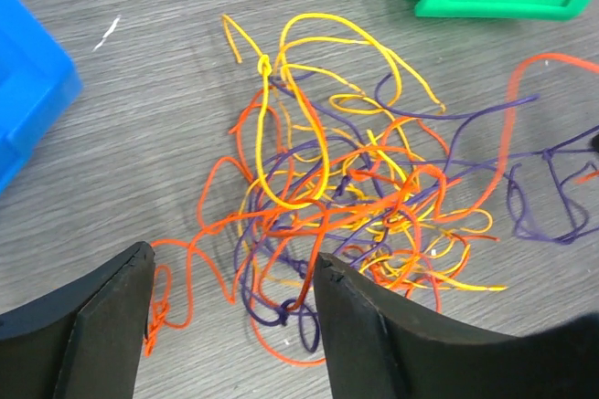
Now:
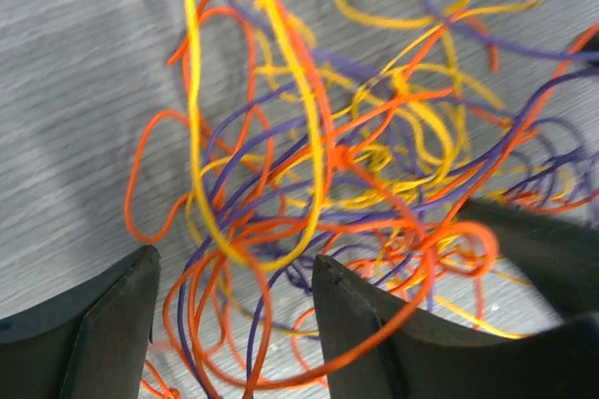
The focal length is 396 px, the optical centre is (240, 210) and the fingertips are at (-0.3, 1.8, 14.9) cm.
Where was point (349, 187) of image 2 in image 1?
[341, 218]
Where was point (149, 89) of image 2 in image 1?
[215, 146]
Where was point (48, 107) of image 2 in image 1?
[154, 151]
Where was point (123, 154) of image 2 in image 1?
[194, 183]
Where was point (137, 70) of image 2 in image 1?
[208, 135]
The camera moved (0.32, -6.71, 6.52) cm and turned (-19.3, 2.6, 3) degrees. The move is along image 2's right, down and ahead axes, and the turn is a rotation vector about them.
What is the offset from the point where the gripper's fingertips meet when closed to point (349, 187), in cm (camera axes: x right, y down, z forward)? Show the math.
Same point in image 1: (341, 218)
Lens distortion: small
Without the rotation = (341, 218) rotated by (19.3, -2.6, -3) degrees = (323, 76)
Shift in y = 76 − 187 = -111 px
Pixels from centre = 76 − 210 = -134 px
Depth = (focal length × move down − pixels from centre × move ahead) ÷ shift = (396 × (-6.71) − (-134) × 6.52) ÷ (-111) = (-2657.16 − (-873.68)) ÷ (-111) = -1783.48 ÷ (-111) = 16.1 cm
Right of the camera = (x − centre x) × depth ÷ focal length = (349 − 240) × 16.1 ÷ 396 = 4.4 cm
Down from the camera = (y − centre y) × depth ÷ focal length = (187 − 210) × 16.1 ÷ 396 = -0.9 cm
From the fingertips = (right, down, depth) − fingertips = (4.4, -0.9, 16.1) − (-0.3, 1.8, 14.9) = (4.7, -2.7, 1.2) cm
Between the fingers? no
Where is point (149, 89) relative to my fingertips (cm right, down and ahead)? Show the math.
Same point in image 1: (215, 146)
Lens distortion: small
Without the rotation = (215, 146) rotated by (19.3, -2.6, -3) degrees = (185, -3)
Shift in y = -3 − 89 = -92 px
Pixels from centre = -3 − 210 = -213 px
Depth = (focal length × move down − pixels from centre × move ahead) ÷ shift = (396 × (-6.71) − (-213) × 6.52) ÷ (-92) = (-2657.16 − (-1388.76)) ÷ (-92) = -1268.4 ÷ (-92) = 13.8 cm
Right of the camera = (x − centre x) × depth ÷ focal length = (149 − 240) × 13.8 ÷ 396 = -3.2 cm
Down from the camera = (y − centre y) × depth ÷ focal length = (89 − 210) × 13.8 ÷ 396 = -4.2 cm
From the fingertips = (right, down, depth) − fingertips = (-3.2, -4.2, 13.8) − (-0.3, 1.8, 14.9) = (-2.9, -6.0, -1.1) cm
Between the fingers? no
